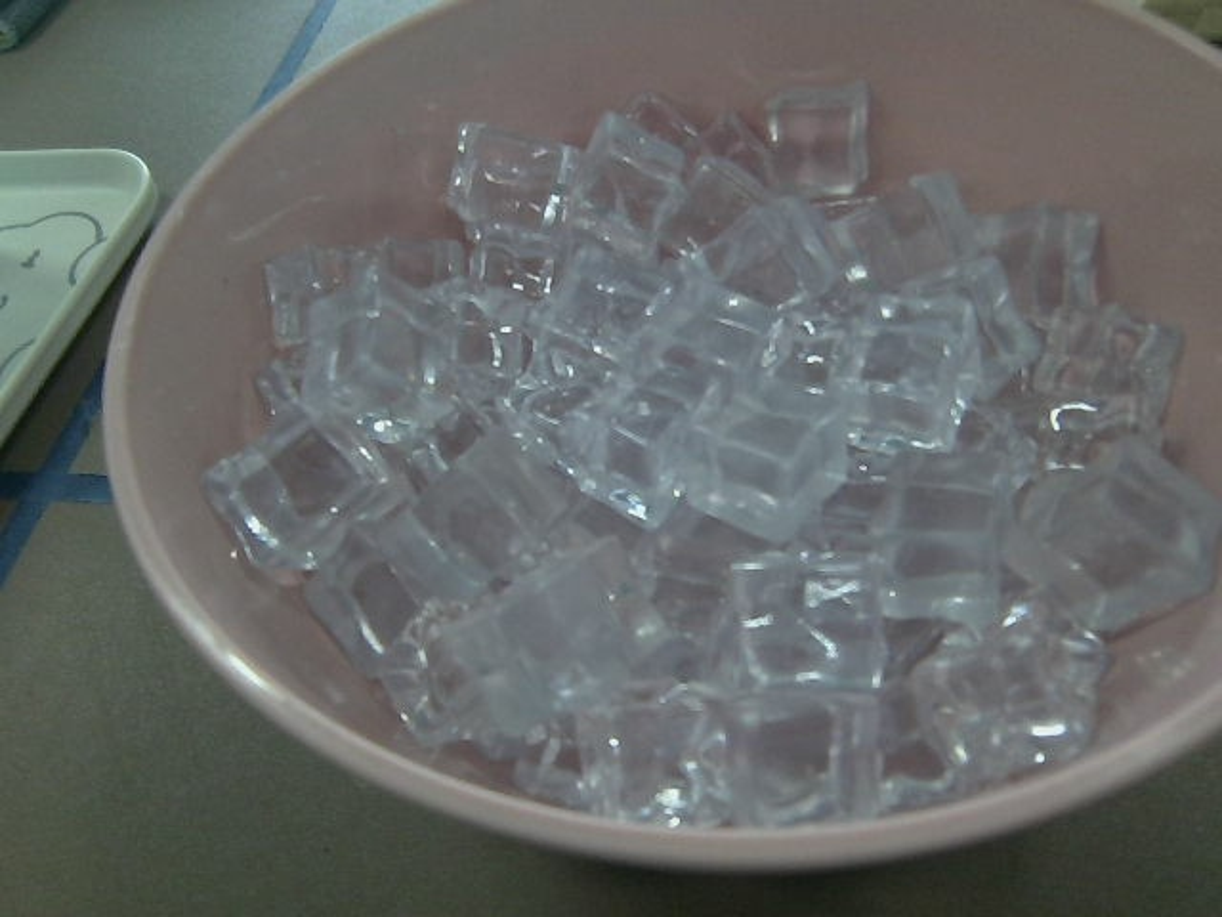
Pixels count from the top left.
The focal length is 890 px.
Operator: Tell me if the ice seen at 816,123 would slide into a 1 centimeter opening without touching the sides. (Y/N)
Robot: N
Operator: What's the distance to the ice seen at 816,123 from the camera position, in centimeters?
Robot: 22.0 centimeters
